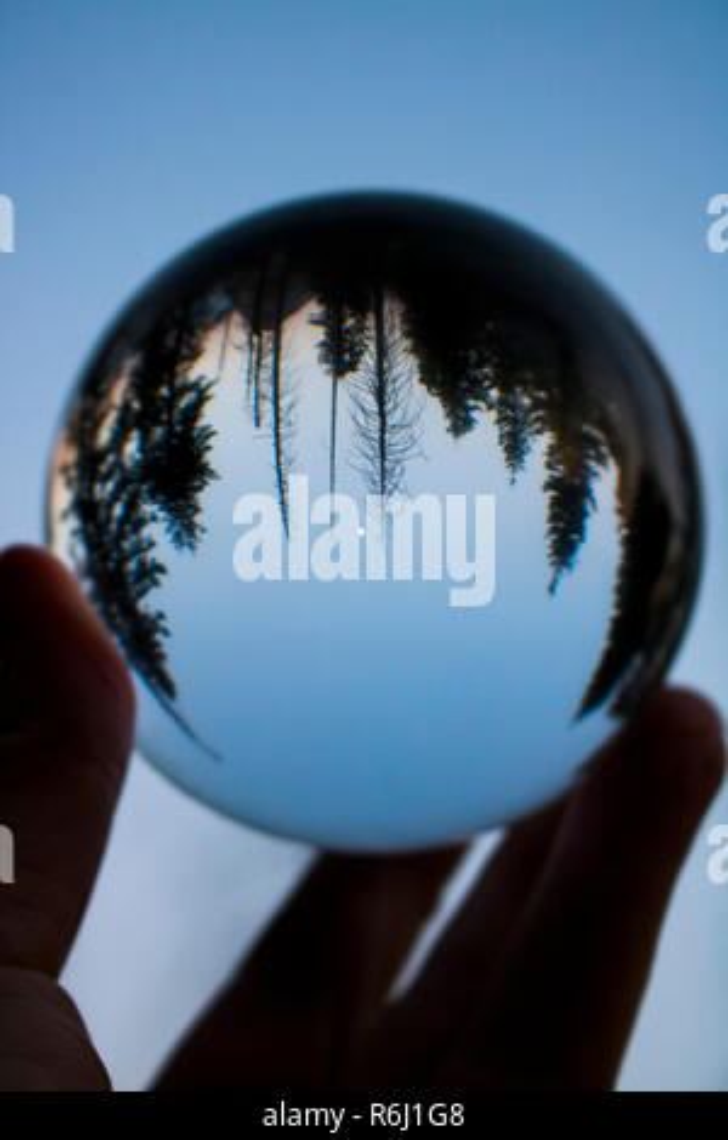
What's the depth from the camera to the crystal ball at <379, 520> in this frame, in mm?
113mm.

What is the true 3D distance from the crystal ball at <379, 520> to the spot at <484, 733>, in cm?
3.2cm.

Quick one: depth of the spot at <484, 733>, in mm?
125mm.

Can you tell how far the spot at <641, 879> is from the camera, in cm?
16.4cm.

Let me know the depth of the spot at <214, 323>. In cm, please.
12.2cm.

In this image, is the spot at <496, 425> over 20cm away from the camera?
No.

